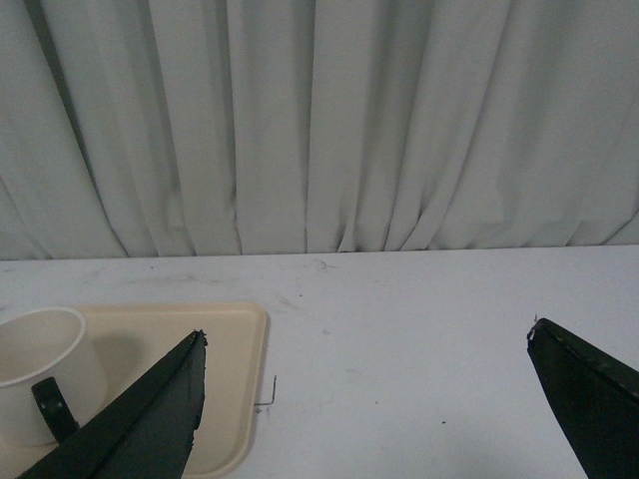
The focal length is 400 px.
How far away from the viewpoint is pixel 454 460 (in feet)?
1.120

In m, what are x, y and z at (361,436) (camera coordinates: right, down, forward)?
(0.038, 0.176, 0.361)

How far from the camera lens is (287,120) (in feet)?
1.611

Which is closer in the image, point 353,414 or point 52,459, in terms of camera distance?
point 52,459

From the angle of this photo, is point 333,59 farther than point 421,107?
No

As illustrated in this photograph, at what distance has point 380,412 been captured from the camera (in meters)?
0.382

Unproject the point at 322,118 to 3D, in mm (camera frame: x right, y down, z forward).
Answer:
(4, -153, 480)

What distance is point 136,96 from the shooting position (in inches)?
18.15

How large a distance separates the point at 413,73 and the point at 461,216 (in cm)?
22.0

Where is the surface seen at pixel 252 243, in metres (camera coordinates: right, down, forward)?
(-0.104, -0.001, 0.609)

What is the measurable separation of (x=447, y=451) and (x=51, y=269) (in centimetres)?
59.6

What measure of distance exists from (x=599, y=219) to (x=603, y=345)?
234 mm

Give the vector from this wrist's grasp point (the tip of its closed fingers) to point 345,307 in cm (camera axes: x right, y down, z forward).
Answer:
(2.6, 6.0, 41.6)

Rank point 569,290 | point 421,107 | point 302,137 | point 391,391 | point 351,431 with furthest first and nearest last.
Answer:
point 569,290, point 302,137, point 421,107, point 391,391, point 351,431

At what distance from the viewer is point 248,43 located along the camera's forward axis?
0.431 metres

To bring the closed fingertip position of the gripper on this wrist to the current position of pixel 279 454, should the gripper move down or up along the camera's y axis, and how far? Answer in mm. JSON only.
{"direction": "down", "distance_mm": 162}

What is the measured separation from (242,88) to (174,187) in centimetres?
17.9

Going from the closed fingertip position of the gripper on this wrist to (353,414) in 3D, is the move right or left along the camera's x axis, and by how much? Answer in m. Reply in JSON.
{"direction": "right", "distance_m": 0.025}

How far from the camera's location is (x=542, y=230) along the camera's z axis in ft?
2.014

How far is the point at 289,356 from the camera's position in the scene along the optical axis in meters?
0.444

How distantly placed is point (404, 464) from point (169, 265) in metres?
0.433

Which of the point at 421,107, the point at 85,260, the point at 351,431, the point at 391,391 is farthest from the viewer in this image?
the point at 85,260

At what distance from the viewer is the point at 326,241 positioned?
24.12 inches

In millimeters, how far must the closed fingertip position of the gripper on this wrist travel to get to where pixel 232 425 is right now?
316

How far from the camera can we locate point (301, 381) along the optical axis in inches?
16.29

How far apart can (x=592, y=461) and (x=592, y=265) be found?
2.063 ft

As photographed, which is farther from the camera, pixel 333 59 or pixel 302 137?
pixel 302 137
